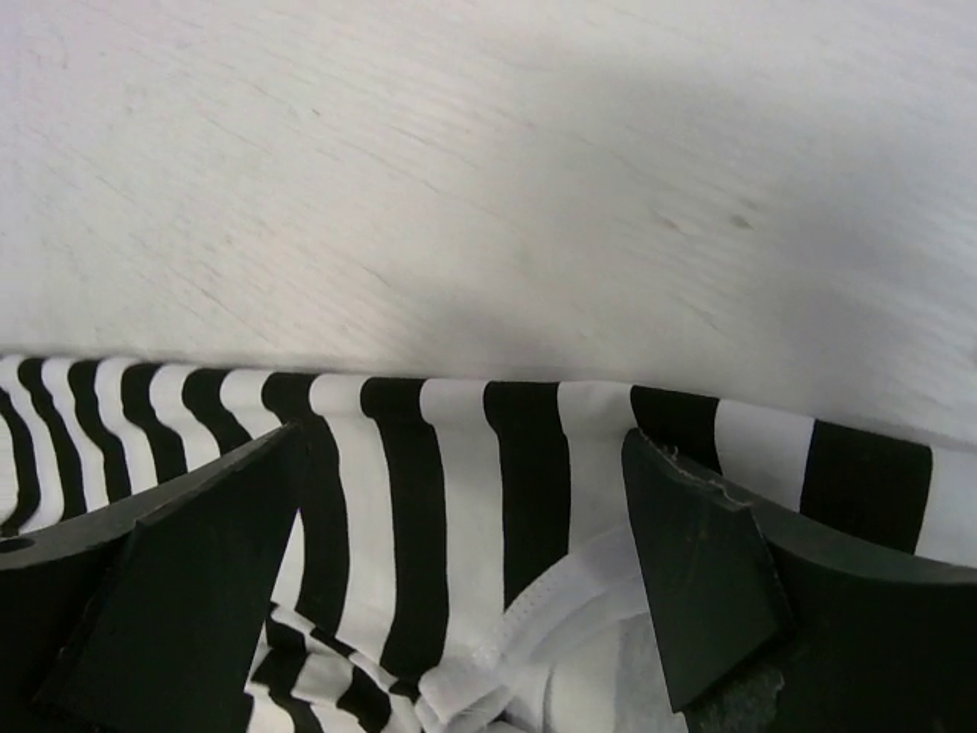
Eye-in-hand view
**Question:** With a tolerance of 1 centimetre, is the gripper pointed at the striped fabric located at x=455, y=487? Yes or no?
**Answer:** no

